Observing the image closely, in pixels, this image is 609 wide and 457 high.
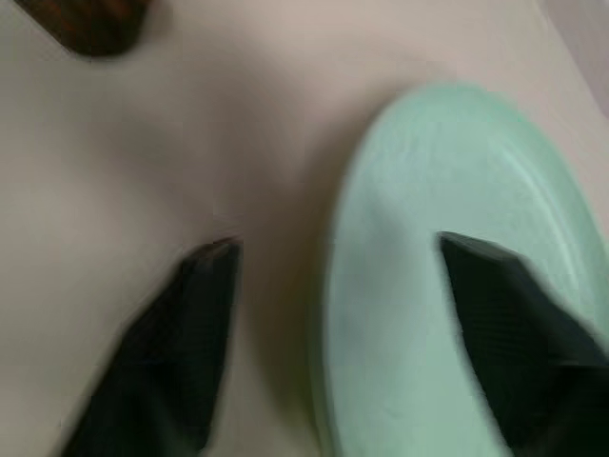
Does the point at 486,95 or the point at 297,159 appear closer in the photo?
the point at 297,159

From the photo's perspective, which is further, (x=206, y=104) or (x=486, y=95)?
(x=486, y=95)

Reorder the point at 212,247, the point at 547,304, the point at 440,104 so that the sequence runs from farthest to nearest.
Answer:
the point at 440,104
the point at 212,247
the point at 547,304

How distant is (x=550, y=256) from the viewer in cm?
19.5

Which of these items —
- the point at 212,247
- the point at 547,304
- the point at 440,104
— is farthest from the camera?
the point at 440,104

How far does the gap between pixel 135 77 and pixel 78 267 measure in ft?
0.17

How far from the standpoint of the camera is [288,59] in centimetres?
13.2

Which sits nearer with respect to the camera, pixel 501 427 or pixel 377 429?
pixel 501 427

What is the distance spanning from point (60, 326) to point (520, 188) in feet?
0.67

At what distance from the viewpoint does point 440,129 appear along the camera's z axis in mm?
160

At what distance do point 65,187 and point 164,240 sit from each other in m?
0.03

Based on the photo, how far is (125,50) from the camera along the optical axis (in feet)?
0.33

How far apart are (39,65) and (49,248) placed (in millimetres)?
45

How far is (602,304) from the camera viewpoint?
0.20 m

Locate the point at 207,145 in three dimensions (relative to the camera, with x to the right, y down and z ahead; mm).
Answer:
(-27, -24, 109)

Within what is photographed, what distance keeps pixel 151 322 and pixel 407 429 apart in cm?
8.5

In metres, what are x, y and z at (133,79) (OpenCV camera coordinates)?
(-0.045, -0.040, 0.101)

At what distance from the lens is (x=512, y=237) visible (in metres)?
0.18

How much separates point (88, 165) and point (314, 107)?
7.6 centimetres

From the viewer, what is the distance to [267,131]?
12.1cm

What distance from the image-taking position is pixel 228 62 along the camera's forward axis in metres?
0.12

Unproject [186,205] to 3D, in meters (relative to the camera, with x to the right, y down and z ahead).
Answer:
(-0.031, -0.006, 0.102)

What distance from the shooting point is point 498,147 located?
0.18m
